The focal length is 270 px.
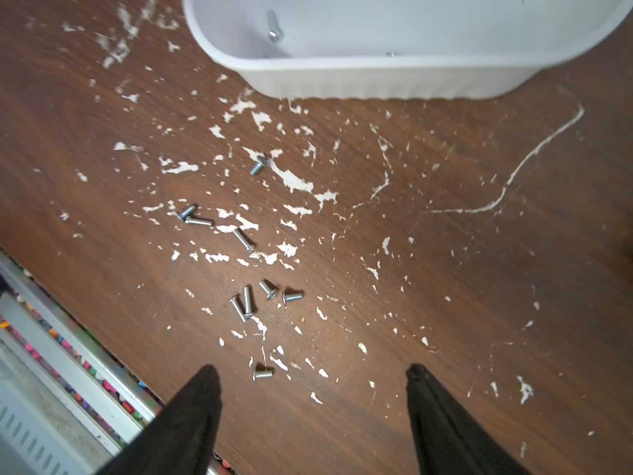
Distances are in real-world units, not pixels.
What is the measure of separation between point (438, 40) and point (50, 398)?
0.455m

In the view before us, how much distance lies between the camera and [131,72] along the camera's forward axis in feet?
0.788

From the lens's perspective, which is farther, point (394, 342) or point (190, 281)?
point (190, 281)

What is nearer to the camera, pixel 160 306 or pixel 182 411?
pixel 182 411

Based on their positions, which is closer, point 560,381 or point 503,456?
point 503,456

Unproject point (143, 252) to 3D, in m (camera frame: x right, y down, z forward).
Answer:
(-0.160, 0.013, 0.242)

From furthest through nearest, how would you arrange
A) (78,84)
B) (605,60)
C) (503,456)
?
(78,84) → (605,60) → (503,456)

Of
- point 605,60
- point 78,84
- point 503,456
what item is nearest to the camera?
point 503,456

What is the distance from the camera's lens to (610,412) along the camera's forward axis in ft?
0.634

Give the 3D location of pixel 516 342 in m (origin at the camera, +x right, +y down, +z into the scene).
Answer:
(0.147, 0.072, 0.200)

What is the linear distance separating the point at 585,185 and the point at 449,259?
0.103 m

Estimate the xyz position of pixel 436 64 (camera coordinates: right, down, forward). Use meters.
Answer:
(0.064, -0.087, 0.142)

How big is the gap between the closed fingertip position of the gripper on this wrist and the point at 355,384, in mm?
140

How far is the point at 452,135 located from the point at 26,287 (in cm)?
41.3

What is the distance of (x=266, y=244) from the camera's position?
0.740 ft

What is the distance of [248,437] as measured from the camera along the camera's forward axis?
0.232 m

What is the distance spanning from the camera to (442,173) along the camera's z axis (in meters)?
0.204

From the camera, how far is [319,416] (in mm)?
222

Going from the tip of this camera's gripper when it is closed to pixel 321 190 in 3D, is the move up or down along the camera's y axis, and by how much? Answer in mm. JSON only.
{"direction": "up", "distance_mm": 85}

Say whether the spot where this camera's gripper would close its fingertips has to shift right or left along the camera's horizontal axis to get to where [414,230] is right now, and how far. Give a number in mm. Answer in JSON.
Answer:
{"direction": "right", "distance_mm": 77}

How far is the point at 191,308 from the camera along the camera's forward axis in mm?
237

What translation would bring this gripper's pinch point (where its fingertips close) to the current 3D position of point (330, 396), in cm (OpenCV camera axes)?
(1.3, 7.2, 12.4)

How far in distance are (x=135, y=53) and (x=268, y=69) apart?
0.177m

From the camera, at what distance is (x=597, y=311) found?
192 millimetres

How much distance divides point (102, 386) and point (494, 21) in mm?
442

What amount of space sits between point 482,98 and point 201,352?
0.299m

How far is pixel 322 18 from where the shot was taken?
212mm
